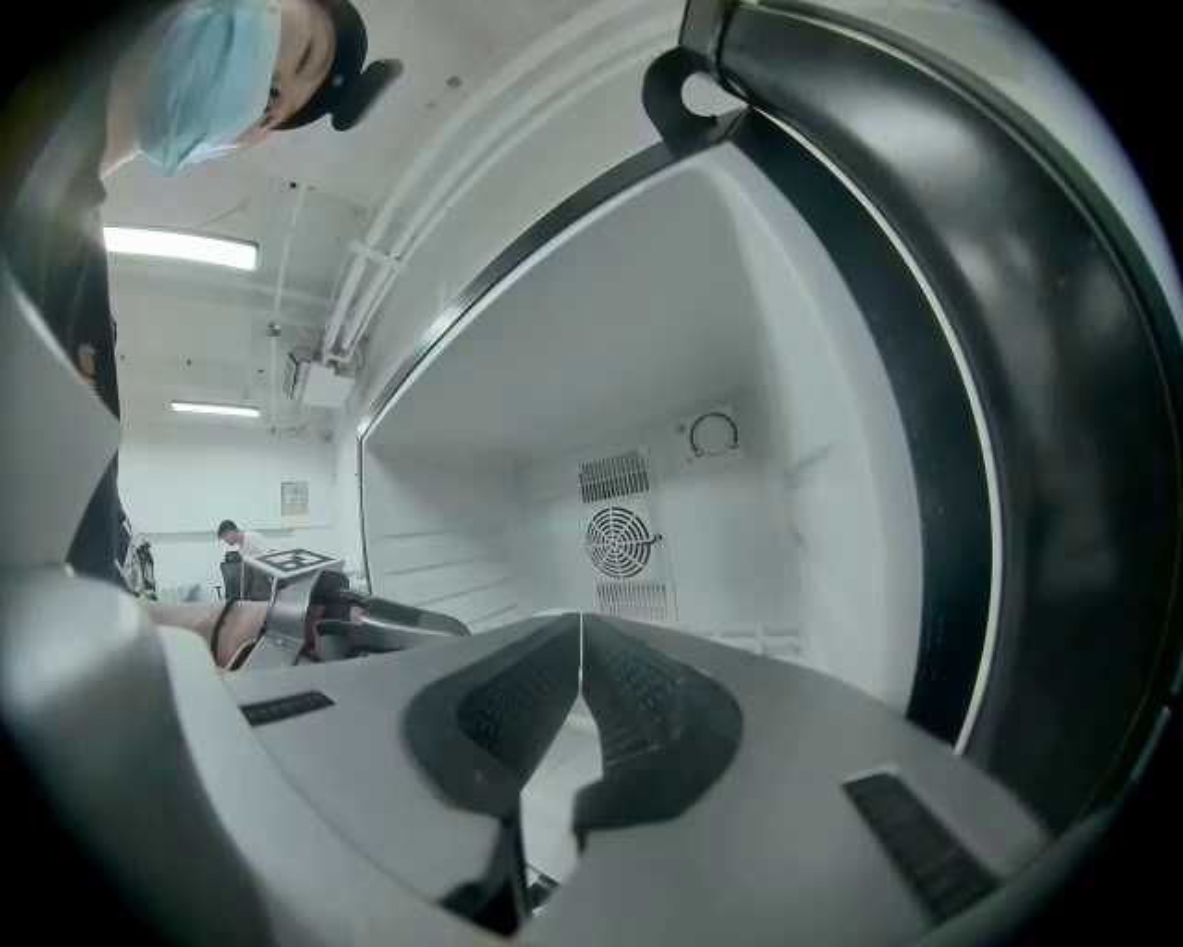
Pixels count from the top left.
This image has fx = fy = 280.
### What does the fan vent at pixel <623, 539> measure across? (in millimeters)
82

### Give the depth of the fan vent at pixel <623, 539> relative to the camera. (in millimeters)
294

